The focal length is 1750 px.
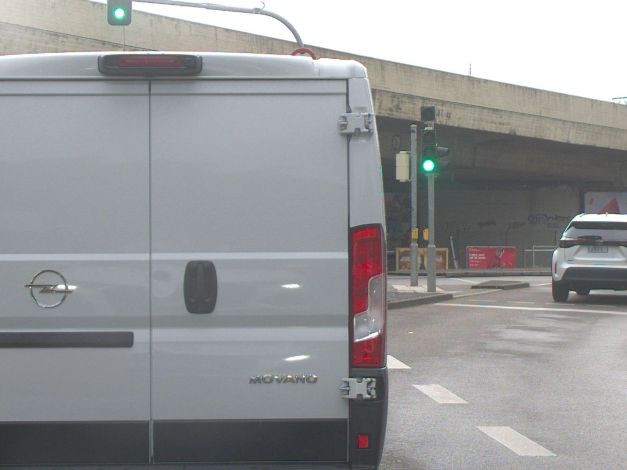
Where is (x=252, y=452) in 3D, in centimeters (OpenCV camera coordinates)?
(-25, 90, 725)

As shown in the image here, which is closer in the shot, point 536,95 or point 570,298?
point 570,298

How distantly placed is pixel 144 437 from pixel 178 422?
17 centimetres

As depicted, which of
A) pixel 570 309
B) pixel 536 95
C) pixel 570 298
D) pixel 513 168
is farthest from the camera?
pixel 513 168

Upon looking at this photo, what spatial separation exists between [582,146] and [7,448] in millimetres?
61394

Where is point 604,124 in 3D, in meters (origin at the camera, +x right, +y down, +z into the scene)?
(10.72, -4.06, 64.95)

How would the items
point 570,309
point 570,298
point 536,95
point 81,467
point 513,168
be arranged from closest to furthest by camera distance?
1. point 81,467
2. point 570,309
3. point 570,298
4. point 536,95
5. point 513,168

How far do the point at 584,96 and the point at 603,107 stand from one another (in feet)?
4.59

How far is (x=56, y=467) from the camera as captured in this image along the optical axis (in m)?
7.21

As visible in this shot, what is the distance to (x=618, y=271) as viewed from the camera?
29827 mm

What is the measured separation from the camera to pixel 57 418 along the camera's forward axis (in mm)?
7229

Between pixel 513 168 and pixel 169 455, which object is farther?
pixel 513 168

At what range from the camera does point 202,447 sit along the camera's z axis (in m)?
7.30

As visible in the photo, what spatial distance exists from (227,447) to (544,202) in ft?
217

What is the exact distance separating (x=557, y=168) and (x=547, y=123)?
20.0 feet

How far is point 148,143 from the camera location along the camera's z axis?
7260 mm

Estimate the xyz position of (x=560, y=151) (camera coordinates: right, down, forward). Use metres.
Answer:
(9.48, -3.16, 67.63)

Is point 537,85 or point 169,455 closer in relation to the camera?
point 169,455

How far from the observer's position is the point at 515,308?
91.3 ft

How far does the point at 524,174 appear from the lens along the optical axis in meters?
70.6

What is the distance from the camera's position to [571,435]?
12397 mm

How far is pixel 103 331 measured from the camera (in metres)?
7.24

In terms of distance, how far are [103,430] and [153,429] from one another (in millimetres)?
206
